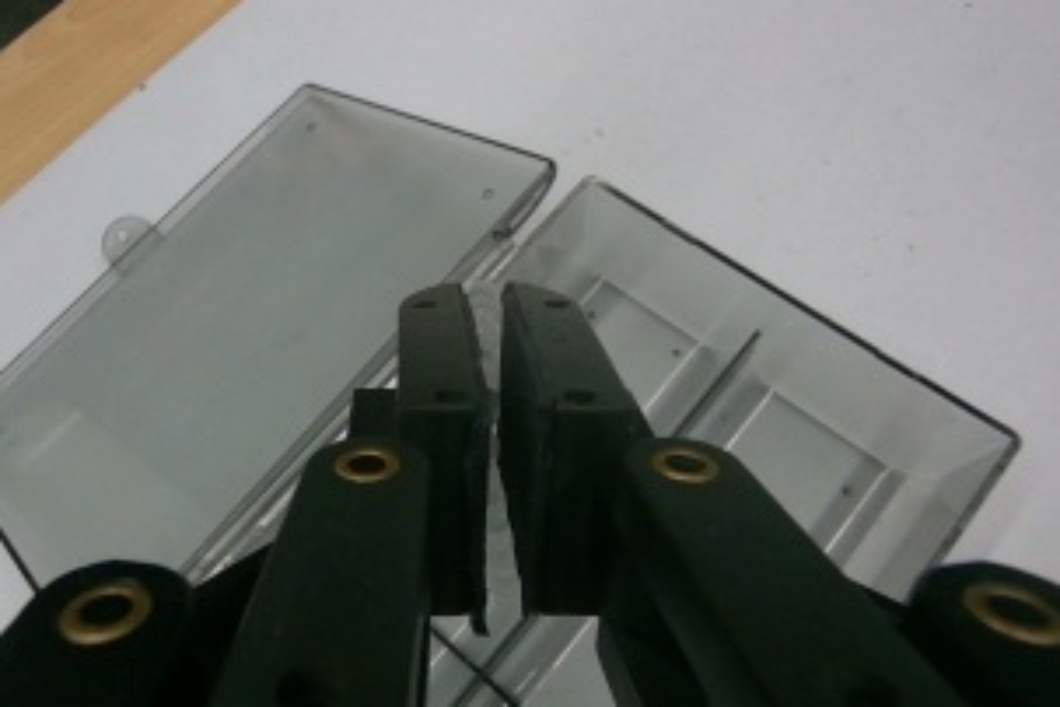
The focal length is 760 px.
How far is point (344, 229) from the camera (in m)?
0.27
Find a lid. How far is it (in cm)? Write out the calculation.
Position in the image: (229, 295)
Endpoints: (22, 565), (448, 130)
Size in pixels = sqrt((448 - 22)^2 + (565 - 130)^2) = 609 px
Real size ≈ 20.7 cm
Distance = focal length * real size / size in pixels = 760 * 20.7 / 609 = 25.8 cm
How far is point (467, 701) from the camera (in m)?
0.20
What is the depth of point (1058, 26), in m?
0.27
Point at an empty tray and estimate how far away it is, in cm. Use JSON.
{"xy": [771, 400], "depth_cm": 22.5}
